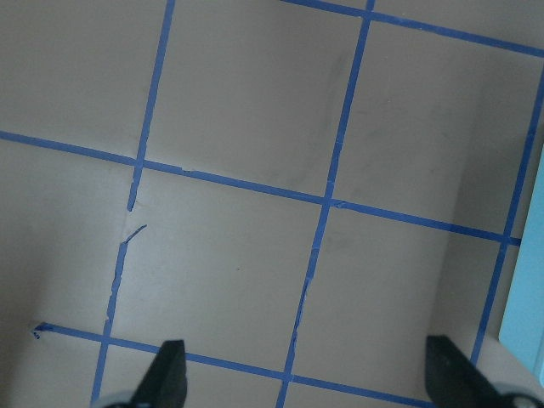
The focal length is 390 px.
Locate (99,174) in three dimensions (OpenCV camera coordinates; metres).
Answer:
(-0.230, -0.035, 0.509)

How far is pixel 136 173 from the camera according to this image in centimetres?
50.9

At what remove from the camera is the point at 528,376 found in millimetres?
530

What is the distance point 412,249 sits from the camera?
1.697 feet

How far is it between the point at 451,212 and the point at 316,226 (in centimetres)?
17.8

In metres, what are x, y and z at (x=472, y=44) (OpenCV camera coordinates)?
(0.248, -0.200, 0.498)

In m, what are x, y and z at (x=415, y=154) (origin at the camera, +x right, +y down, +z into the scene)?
(0.179, -0.061, 0.508)

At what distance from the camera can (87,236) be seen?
20.25 inches

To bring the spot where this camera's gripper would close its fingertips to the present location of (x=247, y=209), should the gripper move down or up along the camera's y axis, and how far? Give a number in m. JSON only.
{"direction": "up", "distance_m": 0.049}

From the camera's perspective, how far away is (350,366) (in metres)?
0.529

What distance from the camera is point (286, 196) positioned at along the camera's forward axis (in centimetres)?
51.2

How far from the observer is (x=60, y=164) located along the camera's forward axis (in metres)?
0.507

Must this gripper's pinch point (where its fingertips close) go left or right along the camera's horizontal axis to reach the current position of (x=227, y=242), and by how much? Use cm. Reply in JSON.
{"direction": "left", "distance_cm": 7.6}

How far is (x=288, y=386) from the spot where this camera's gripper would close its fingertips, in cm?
41.7

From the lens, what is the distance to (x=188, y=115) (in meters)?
0.503

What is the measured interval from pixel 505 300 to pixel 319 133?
0.333 meters

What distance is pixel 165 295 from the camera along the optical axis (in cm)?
52.1

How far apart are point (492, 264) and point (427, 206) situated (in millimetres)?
118

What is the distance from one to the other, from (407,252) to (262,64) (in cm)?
30.8

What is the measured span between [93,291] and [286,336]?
0.860 feet

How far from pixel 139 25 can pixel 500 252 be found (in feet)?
1.808

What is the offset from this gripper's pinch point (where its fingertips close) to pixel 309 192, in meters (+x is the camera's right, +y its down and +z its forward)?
(0.032, -0.071, 0.352)
